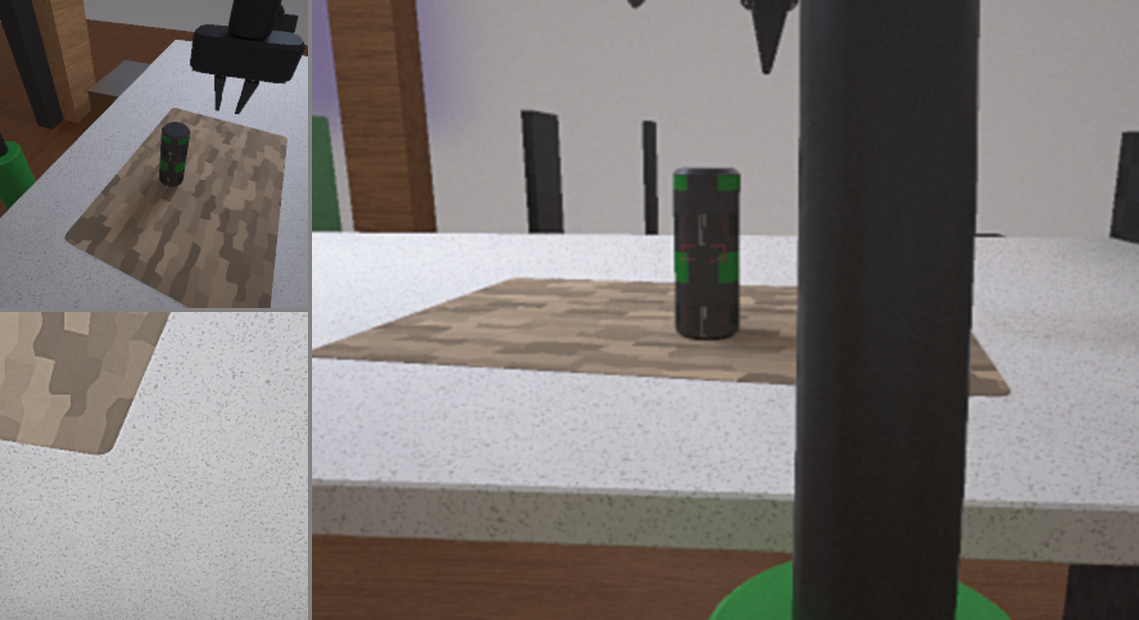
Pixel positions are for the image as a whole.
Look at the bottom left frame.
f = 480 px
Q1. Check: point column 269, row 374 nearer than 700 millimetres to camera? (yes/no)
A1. Yes

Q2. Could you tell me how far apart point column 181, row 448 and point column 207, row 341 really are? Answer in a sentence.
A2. The real-world distance between point column 181, row 448 and point column 207, row 341 is approximately 109 millimetres.

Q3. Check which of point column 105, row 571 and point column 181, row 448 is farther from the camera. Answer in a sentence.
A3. Between point column 181, row 448 and point column 105, row 571, the one that lies farther from the camera is point column 105, row 571.

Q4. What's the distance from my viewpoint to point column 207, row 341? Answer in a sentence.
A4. The image puts point column 207, row 341 at a depth of 347 millimetres.

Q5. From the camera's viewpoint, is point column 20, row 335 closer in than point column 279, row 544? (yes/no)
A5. Yes

